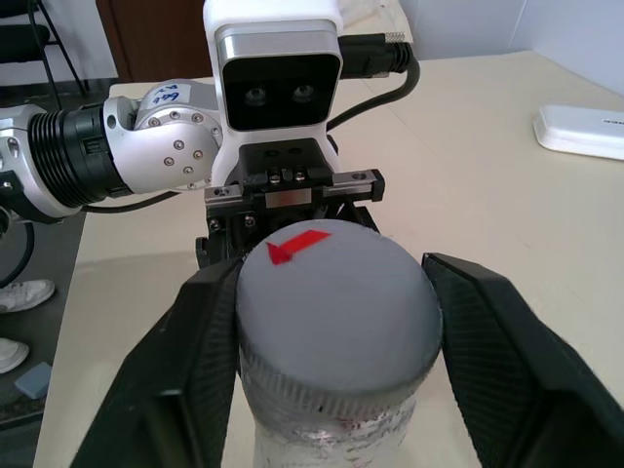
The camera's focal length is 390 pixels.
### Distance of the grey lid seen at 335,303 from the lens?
8.4 cm, roughly.

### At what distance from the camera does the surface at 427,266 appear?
Roughly 10.3 cm.

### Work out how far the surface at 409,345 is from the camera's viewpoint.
Looks like 7.9 cm.

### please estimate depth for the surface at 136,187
It's 22.8 cm away.

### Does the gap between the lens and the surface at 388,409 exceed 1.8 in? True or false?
True

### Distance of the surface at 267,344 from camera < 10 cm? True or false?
True

